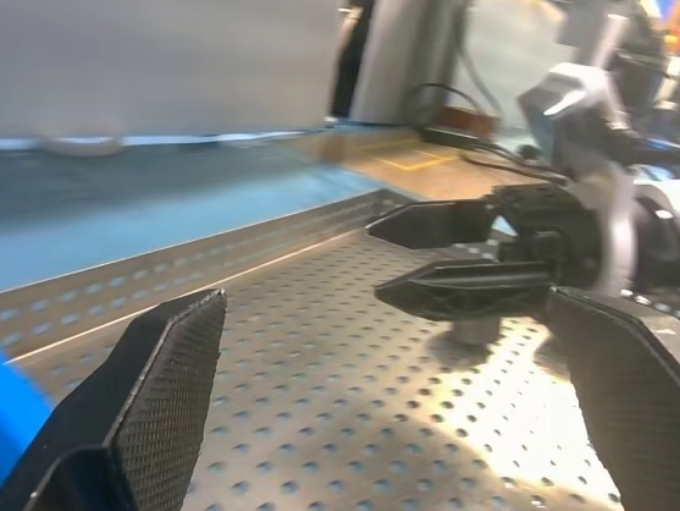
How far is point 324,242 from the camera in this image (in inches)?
17.70

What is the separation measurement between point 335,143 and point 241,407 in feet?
2.175

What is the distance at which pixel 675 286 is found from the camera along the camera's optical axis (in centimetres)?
24.6

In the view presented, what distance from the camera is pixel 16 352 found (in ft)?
0.787

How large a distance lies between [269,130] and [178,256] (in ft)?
1.703

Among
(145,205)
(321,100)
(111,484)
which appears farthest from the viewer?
(321,100)

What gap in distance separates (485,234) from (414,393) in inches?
4.08

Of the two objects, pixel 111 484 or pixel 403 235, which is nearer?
pixel 111 484

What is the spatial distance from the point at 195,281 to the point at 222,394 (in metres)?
0.106

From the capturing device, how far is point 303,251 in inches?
16.66

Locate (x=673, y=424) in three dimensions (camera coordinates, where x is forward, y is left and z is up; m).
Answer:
(0.067, -0.047, -0.024)

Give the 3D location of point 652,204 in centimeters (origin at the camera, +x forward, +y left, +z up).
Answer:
(24.1, -16.0, 2.6)

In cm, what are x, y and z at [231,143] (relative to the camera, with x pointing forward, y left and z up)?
(71.8, 16.4, 16.9)

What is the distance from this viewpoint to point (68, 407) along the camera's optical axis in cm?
6.3

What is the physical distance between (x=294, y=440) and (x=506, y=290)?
129 millimetres

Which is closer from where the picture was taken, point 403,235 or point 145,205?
point 403,235

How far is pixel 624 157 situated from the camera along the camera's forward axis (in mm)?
217

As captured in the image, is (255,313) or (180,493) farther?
(255,313)

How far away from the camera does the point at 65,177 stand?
47.4cm

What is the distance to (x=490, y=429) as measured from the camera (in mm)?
257

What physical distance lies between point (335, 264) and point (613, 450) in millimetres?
337

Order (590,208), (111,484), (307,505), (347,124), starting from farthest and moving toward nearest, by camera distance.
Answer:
(347,124) → (590,208) → (307,505) → (111,484)

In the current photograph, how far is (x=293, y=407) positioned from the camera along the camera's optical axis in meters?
0.247
